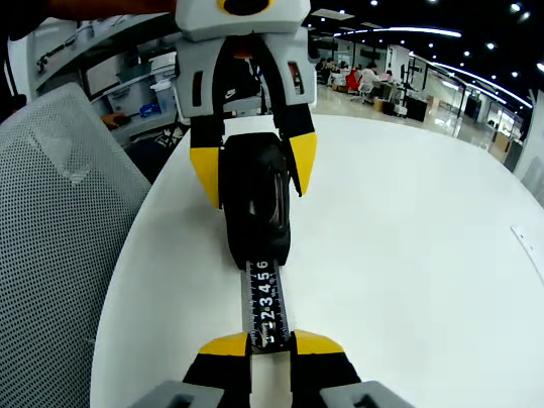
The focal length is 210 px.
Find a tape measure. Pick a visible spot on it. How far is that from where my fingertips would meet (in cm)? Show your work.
Where the fingertips would meet: at (279, 329), depth: about 12.5 cm
Tape measure: at (267, 328), depth: about 11.9 cm
Ahead = object depth - fingertip depth = 11.9 - 12.5 = -0.6 cm
Right of the fingertips: about -0.7 cm
Down from the fingertips: about -0.4 cm
Total distance = sqrt(ahead^2 + right^2 + down^2) = sqrt((-0.6)^2 + (-0.7)^2 + (-0.4)^2) = 1.0 cm
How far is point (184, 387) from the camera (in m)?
0.053
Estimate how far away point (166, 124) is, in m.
0.832
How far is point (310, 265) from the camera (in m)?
0.167
